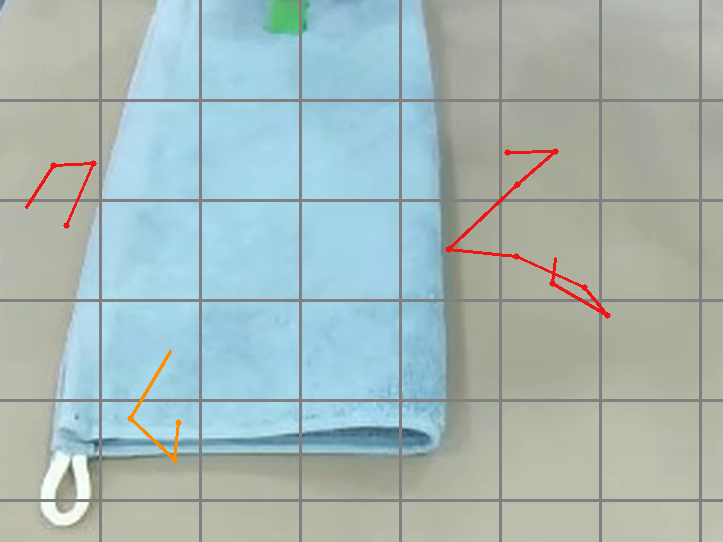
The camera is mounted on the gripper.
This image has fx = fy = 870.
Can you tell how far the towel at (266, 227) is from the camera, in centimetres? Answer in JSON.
{"result_cm": 43.7}
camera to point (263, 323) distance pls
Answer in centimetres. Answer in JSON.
{"result_cm": 40.1}
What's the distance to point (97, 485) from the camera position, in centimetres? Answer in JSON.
{"result_cm": 34.8}
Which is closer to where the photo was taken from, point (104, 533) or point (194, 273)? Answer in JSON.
{"result": "point (104, 533)"}
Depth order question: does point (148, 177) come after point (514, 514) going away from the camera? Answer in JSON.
{"result": true}
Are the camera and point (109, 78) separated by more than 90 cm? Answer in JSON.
{"result": false}
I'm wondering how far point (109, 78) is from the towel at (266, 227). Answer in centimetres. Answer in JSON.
{"result_cm": 16.4}
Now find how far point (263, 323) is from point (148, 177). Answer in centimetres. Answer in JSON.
{"result_cm": 11.6}
